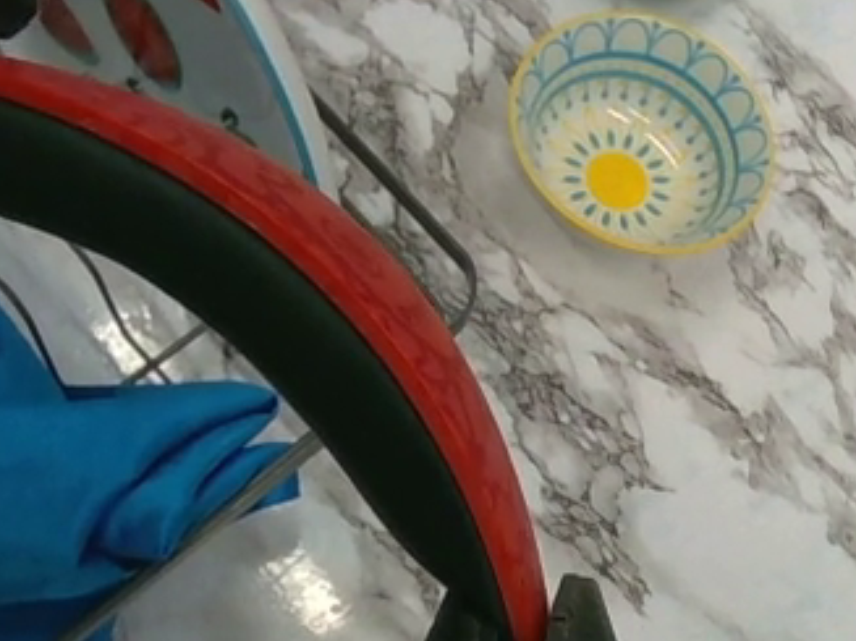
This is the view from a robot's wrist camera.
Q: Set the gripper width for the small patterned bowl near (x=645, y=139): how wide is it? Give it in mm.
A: 118 millimeters.
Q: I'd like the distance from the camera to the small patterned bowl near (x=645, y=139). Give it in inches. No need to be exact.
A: 20 inches.
